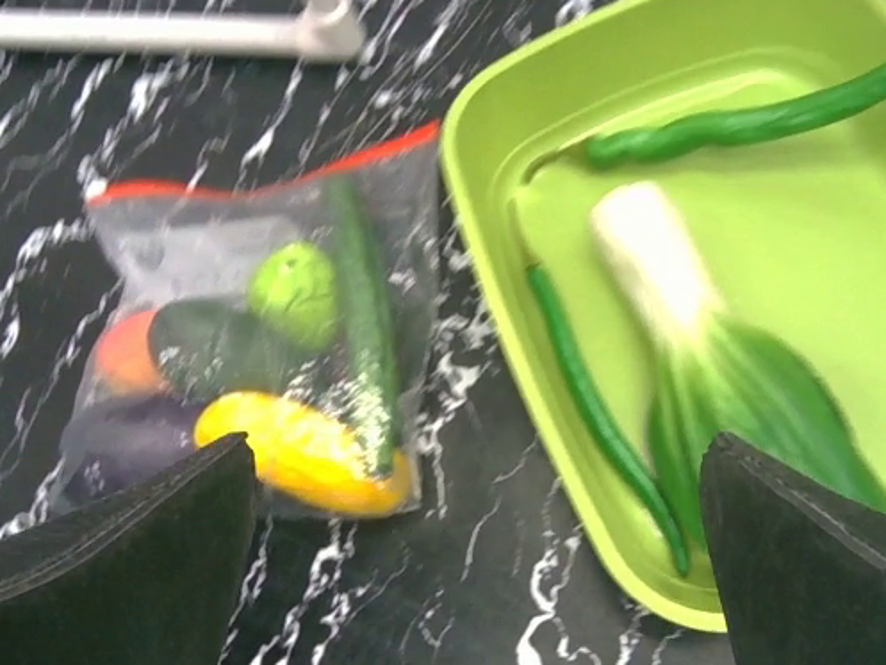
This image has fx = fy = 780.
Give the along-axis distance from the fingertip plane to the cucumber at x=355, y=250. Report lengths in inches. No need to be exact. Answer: 11
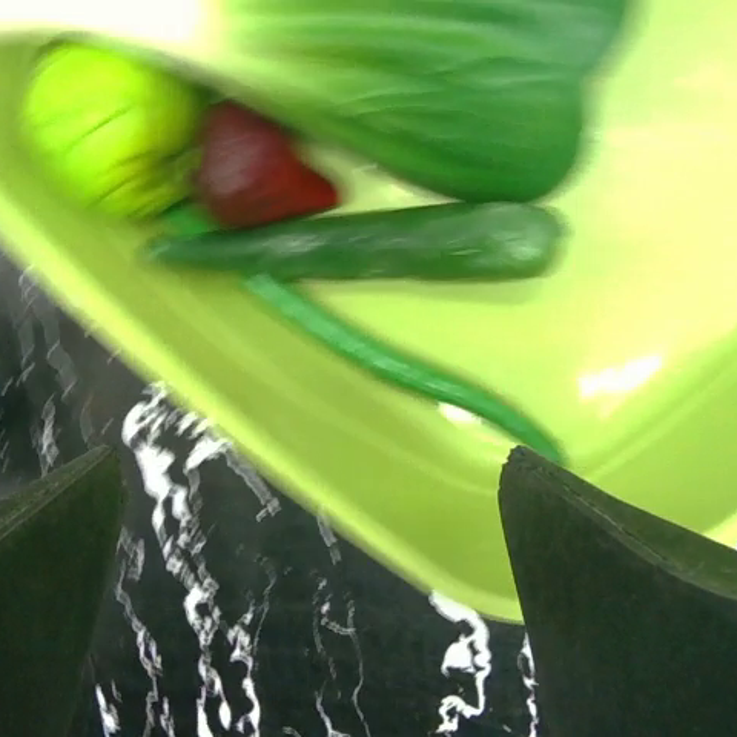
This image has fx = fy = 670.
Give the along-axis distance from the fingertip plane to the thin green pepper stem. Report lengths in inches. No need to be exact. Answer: 4
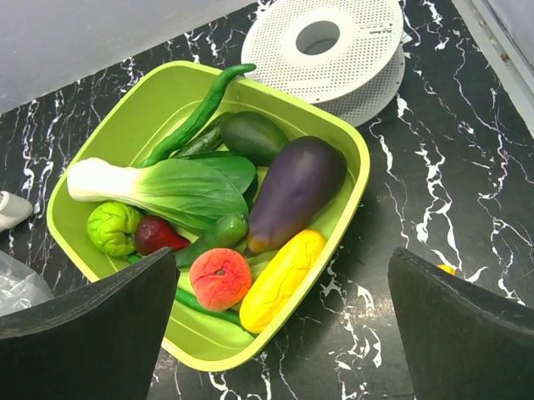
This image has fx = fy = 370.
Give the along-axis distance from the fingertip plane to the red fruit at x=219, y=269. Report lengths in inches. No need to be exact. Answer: 4
